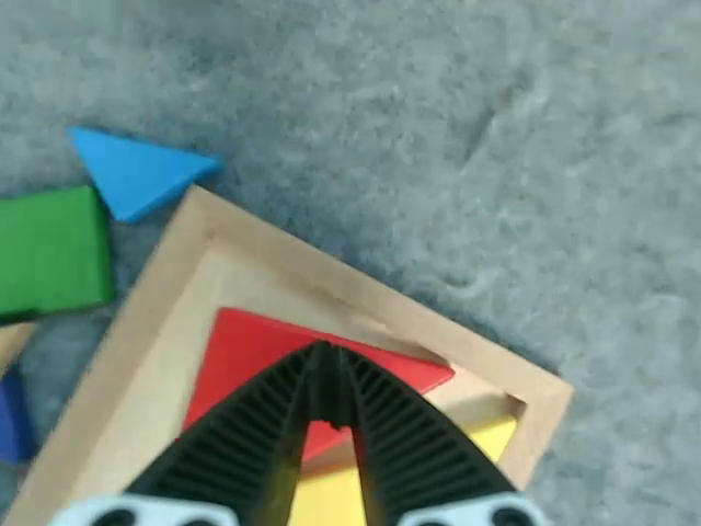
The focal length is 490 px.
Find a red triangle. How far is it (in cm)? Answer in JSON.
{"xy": [246, 342], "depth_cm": 13.8}
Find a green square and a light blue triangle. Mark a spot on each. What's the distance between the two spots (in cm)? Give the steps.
Green square: at (55, 247), depth: about 14.4 cm
Light blue triangle: at (137, 175), depth: about 14.5 cm
Gap across the image: about 3.1 cm
Depth gap = 14.5 - 14.4 = 0.1 cm
Straight-line distance = sqrt(gap across the image^2 + depth gap^2) = sqrt(3.1^2 + 0.1^2) = 3.1 cm
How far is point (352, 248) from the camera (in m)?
0.148
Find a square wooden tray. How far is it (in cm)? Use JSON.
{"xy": [217, 258], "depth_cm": 14.9}
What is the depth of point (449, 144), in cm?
15.0
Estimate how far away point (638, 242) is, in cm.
14.4
